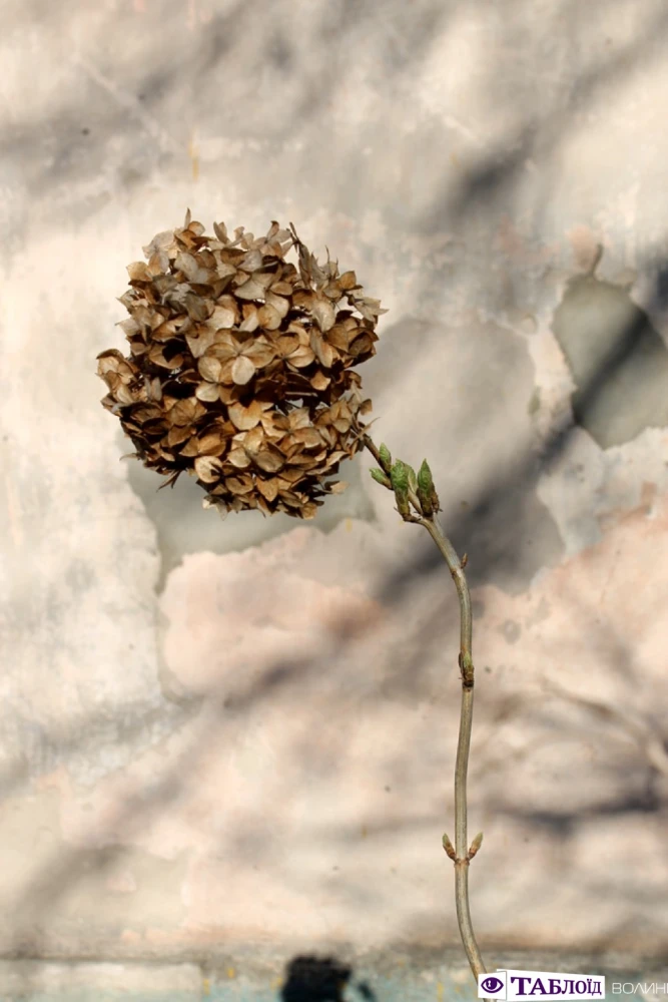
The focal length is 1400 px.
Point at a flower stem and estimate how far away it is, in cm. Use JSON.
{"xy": [464, 727], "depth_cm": 66.7}
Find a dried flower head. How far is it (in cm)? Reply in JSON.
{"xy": [241, 368], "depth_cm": 63.4}
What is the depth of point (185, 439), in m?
0.661
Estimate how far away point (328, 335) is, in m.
0.662
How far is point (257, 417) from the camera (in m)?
0.655
